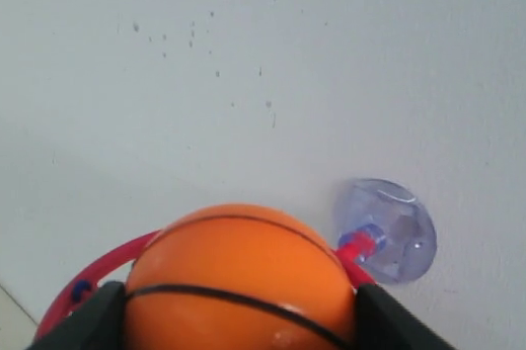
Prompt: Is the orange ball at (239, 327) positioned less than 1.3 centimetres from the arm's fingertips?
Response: no

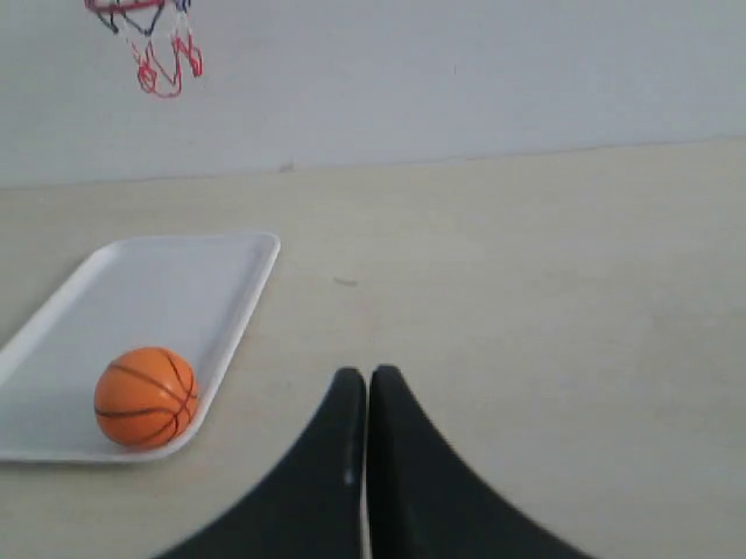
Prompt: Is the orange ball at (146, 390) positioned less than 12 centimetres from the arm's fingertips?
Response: no

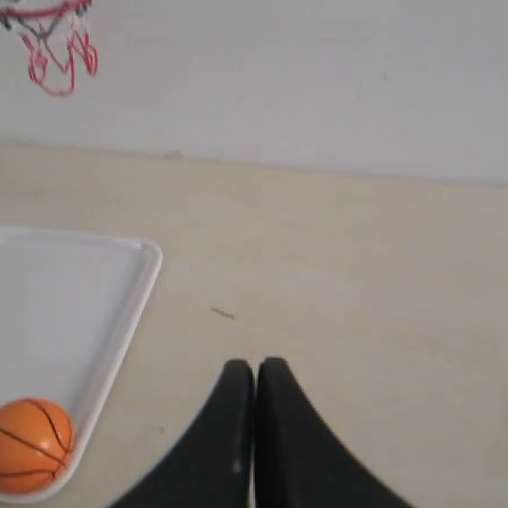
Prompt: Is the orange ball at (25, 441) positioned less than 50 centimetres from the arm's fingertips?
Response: yes

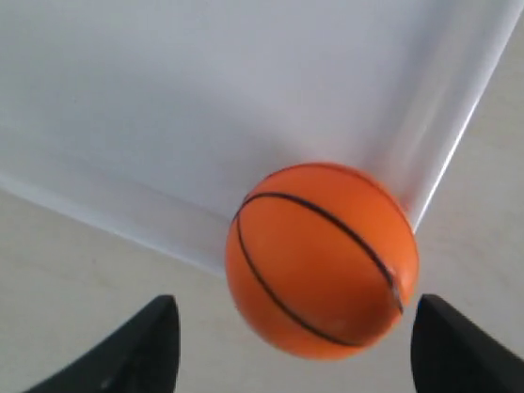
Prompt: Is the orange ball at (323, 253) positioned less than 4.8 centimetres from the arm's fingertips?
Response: yes

